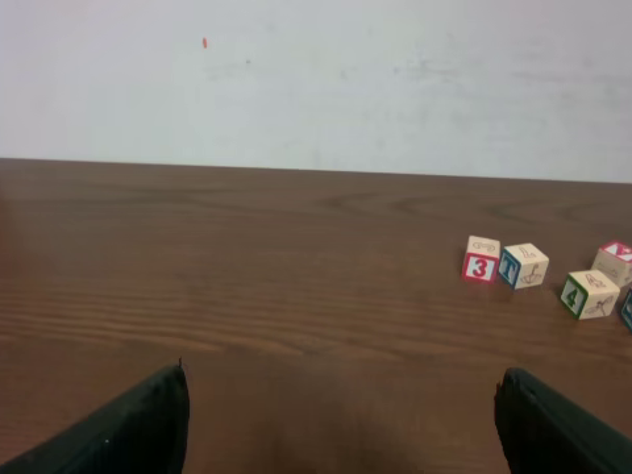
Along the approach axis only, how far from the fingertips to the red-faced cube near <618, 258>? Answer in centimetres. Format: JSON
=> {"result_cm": 26.2}
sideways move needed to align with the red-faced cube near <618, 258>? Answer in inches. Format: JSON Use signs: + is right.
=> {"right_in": 9.7}
